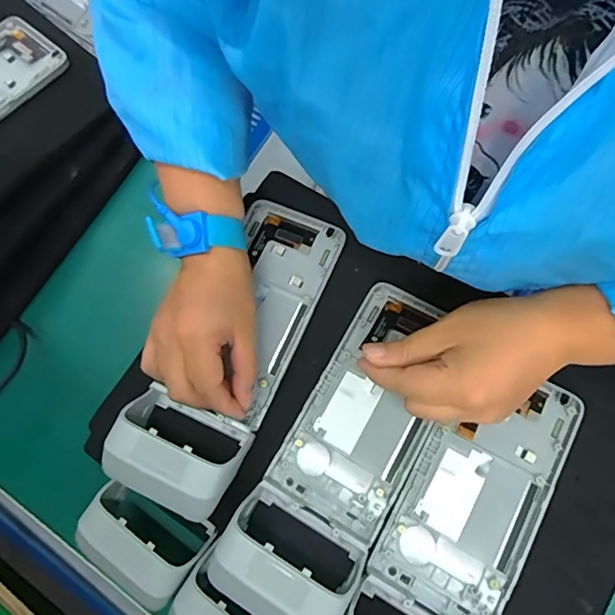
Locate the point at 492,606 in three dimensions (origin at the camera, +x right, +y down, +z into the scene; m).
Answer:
(0.111, 0.178, 0.295)

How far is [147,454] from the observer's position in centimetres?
30.0

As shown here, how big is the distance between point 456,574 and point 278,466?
12.9 cm

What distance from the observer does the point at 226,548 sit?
28.6 centimetres

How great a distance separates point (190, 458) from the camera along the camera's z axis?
298 millimetres

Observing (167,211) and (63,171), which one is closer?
(167,211)

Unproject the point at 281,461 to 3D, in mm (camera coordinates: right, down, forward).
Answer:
(-18, 104, 332)

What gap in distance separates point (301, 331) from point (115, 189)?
22.6 cm

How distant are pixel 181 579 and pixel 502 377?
0.241 m

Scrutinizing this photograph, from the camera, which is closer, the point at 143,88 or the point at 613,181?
the point at 613,181

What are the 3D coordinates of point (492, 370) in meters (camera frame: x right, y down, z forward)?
(0.097, 0.033, 0.259)

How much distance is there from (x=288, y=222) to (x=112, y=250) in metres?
0.177

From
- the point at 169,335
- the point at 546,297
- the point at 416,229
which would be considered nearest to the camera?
the point at 416,229

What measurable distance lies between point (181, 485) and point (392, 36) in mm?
258

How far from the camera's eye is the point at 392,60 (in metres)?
0.190

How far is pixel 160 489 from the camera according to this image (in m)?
0.304

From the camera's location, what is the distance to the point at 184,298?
1.004 ft

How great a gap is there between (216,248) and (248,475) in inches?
5.92

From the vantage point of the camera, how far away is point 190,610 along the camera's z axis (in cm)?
31.0

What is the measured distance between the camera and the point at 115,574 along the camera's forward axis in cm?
33.2

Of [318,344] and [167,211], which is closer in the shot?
[167,211]

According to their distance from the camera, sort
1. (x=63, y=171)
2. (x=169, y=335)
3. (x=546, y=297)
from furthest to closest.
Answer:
1. (x=63, y=171)
2. (x=169, y=335)
3. (x=546, y=297)

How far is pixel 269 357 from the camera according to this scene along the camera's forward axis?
0.360m
